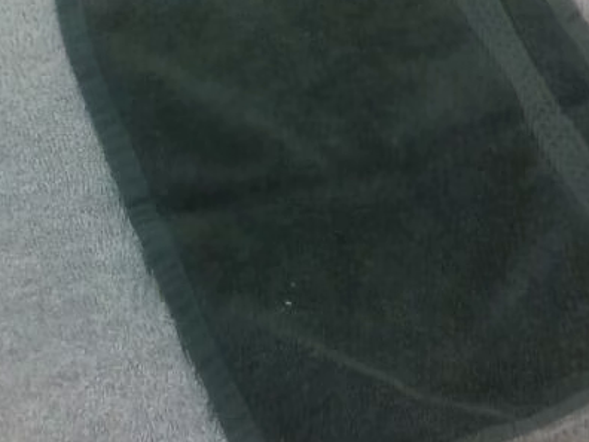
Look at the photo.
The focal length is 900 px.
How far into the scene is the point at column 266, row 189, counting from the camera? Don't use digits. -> Forty-one centimetres
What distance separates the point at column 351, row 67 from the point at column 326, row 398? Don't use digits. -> Seventeen centimetres
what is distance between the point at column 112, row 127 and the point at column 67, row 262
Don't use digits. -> Seven centimetres
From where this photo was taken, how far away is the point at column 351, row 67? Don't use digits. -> Forty-six centimetres
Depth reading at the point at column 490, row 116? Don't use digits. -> Forty-five centimetres
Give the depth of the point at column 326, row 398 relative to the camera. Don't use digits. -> Thirty-seven centimetres
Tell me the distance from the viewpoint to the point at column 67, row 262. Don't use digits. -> Thirty-seven centimetres
